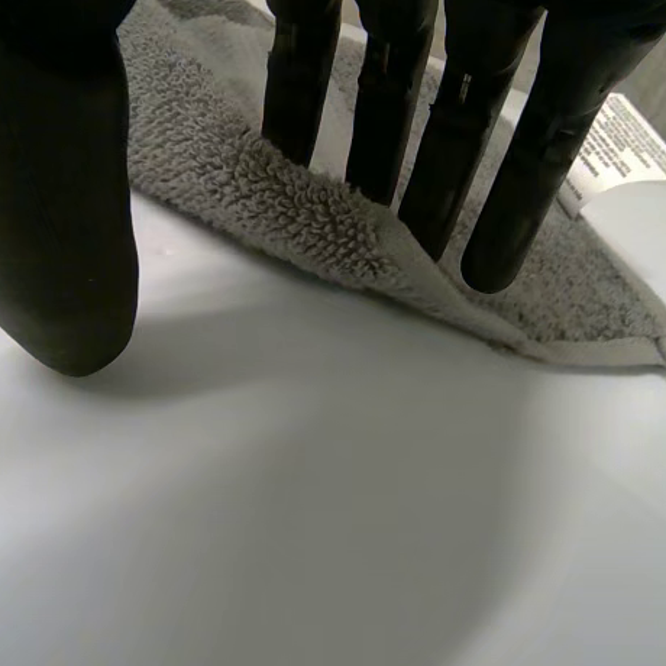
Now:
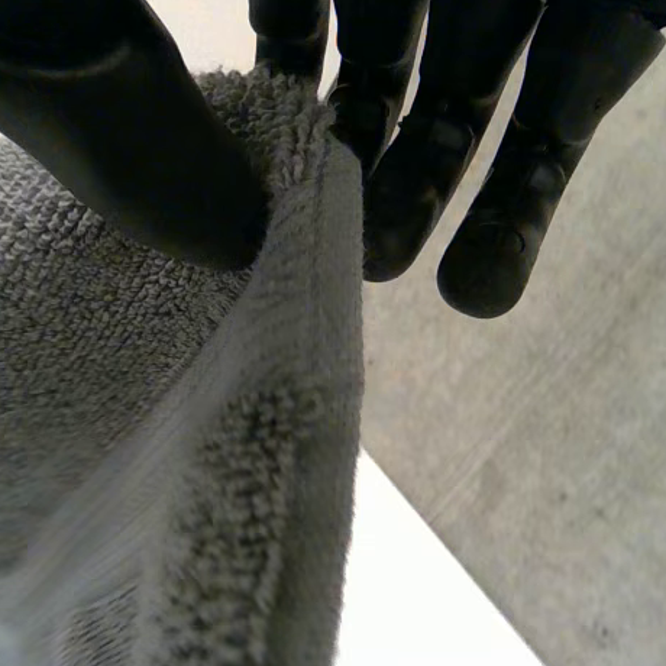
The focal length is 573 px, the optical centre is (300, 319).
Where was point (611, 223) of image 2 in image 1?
out of view
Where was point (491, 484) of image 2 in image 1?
out of view
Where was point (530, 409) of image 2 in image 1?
out of view
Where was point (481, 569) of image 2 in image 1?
out of view
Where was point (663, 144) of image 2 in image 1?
out of view
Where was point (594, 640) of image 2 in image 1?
out of view
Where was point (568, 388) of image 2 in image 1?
out of view
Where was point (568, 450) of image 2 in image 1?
out of view
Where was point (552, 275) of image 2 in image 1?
out of view
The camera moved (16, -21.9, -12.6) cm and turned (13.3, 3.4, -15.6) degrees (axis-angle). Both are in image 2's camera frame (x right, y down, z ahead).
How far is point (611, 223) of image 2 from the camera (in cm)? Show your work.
Match in image 1: out of view, so can't triangulate
Depth by eye ≈ 62.9 cm
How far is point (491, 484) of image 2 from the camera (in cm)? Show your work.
Match in image 1: out of view, so can't triangulate
Depth by eye ≈ 68.7 cm
